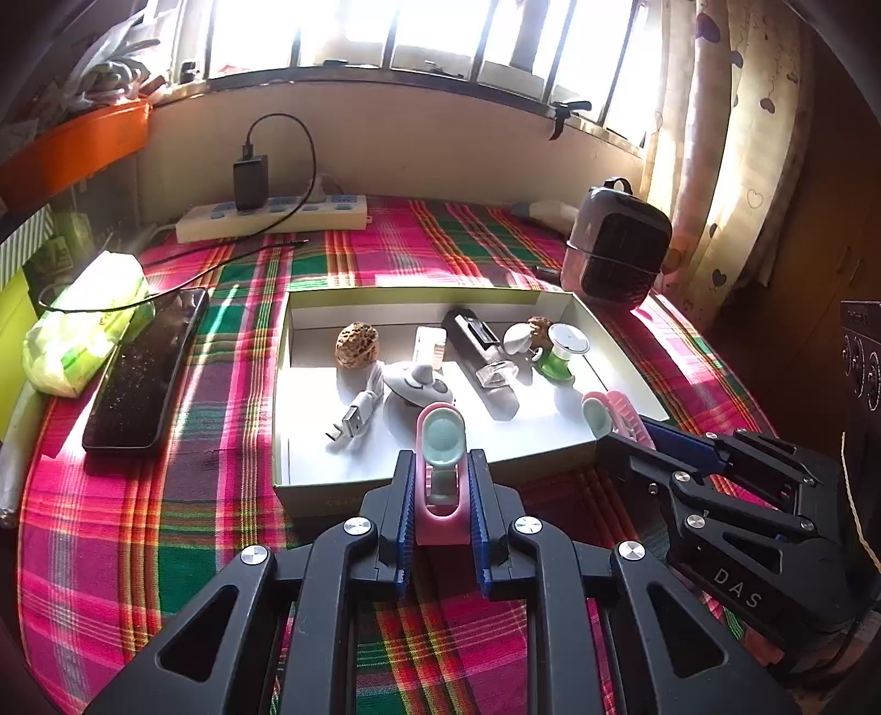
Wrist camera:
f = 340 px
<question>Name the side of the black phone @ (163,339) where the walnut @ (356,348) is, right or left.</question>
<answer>right</answer>
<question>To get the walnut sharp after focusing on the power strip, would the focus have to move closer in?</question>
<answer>yes</answer>
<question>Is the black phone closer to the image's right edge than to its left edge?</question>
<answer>no</answer>
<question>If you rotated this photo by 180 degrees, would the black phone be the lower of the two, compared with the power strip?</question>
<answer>no</answer>
